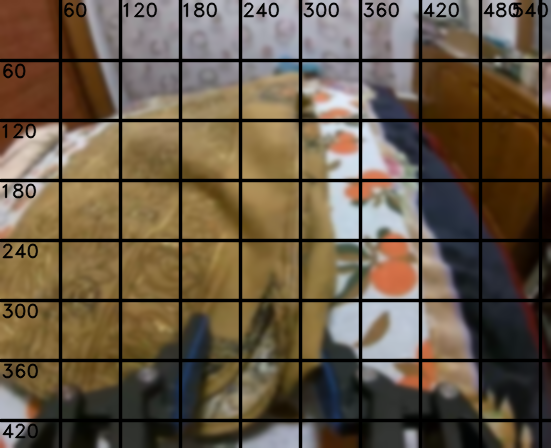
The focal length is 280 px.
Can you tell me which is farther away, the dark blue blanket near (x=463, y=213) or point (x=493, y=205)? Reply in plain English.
For the dark blue blanket near (x=463, y=213) versus point (x=493, y=205), the deeper object is point (x=493, y=205).
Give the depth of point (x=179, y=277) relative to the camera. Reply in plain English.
Point (x=179, y=277) has a depth from the camera of 133 mm.
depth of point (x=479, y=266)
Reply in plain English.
Point (x=479, y=266) appears at a camera distance of 445 mm.
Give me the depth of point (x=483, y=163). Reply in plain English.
The picture puts point (x=483, y=163) at a depth of 1075 mm.
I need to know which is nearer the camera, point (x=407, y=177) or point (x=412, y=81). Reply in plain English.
Measured from the camera, the closer of point (x=407, y=177) and point (x=412, y=81) is point (x=407, y=177).
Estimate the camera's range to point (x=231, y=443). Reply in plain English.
In this image, the depth of point (x=231, y=443) is roughly 84 mm.
